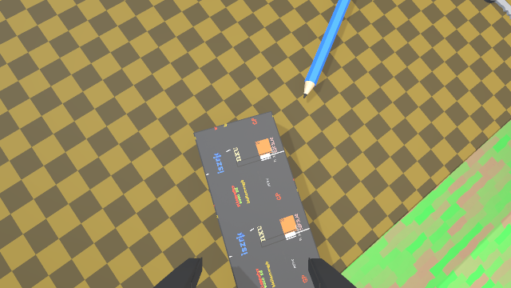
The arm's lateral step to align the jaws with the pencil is 57 millimeters right.
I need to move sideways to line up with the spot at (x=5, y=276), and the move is 164 millimeters left.
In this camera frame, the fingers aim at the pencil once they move up.
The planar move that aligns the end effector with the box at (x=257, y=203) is 1 millimeter right and 22 millimeters up.
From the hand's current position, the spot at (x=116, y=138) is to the left.
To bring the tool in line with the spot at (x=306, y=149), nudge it right.
